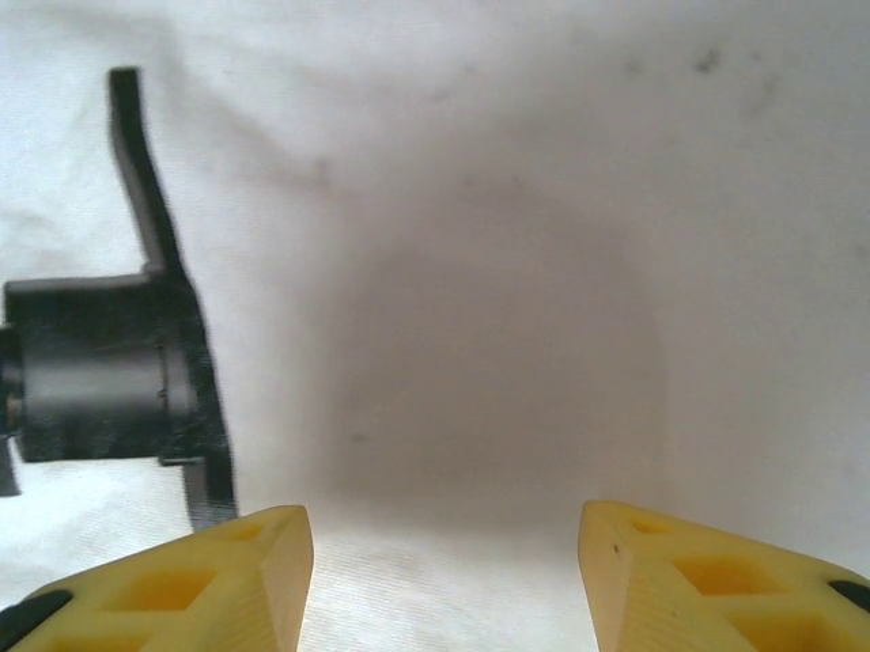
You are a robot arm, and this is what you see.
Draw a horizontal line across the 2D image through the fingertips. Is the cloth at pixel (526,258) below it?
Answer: No.
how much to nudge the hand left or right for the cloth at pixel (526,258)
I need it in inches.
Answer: Should be 0.6in to the right.
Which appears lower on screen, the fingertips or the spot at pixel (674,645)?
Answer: The spot at pixel (674,645) is lower in the 2D image.
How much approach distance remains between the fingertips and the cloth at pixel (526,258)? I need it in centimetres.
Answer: 2.8cm forward.
